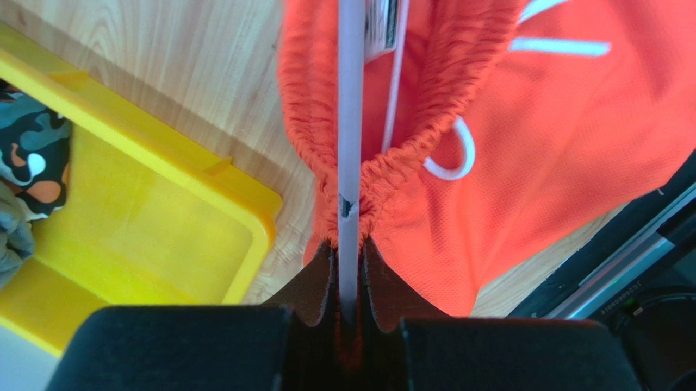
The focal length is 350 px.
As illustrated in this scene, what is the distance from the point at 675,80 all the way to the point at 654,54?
18 mm

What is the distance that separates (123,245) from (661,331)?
0.42m

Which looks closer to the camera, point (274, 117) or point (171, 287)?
point (274, 117)

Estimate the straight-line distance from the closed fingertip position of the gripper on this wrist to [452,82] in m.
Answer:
0.10

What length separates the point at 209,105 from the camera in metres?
0.26

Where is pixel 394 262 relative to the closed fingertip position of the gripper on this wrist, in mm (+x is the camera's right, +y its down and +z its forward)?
(28, 22, 80)

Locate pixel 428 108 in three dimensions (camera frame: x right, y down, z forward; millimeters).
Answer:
(39, -46, 182)

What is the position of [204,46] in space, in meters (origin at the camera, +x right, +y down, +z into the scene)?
(-0.104, -0.107, 0.245)

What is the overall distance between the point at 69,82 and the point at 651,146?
36.9cm

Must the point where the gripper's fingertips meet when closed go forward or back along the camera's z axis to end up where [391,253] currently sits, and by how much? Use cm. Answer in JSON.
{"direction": "forward", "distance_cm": 7.9}

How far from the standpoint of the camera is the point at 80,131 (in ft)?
0.95

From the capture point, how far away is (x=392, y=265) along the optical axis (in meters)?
0.23

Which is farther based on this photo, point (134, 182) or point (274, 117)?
point (134, 182)

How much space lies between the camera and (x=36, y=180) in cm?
28.3

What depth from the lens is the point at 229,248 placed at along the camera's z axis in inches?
12.01

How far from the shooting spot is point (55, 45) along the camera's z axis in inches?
10.58

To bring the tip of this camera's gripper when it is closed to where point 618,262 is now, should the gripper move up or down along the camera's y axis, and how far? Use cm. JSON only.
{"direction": "down", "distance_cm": 2.6}

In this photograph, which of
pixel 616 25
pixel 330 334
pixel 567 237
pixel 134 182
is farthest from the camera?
pixel 134 182

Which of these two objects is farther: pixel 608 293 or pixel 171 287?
pixel 171 287

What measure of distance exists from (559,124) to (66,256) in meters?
0.45

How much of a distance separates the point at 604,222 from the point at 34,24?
0.44 metres

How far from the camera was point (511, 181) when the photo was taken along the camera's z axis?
0.726 feet

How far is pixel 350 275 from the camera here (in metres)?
0.09

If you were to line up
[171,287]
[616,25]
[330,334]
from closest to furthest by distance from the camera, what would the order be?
[330,334], [616,25], [171,287]

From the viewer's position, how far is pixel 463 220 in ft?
0.76

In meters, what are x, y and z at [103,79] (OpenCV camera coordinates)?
(-0.194, -0.093, 0.271)
